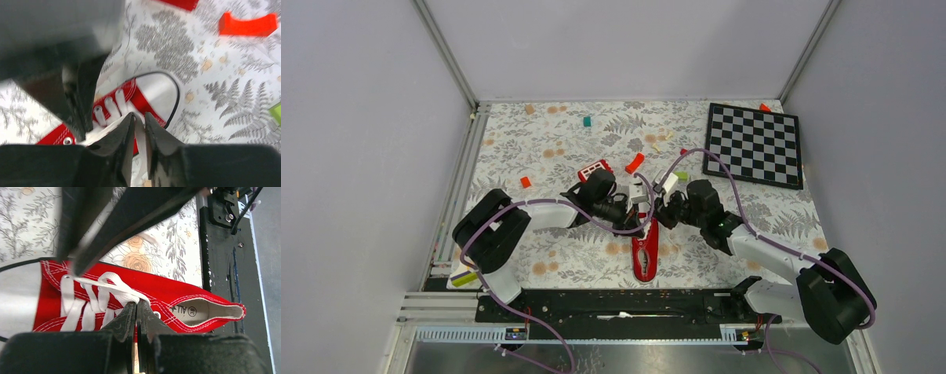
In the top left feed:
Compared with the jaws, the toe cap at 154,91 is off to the right.
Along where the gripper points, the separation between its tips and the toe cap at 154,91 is 0.05 m.
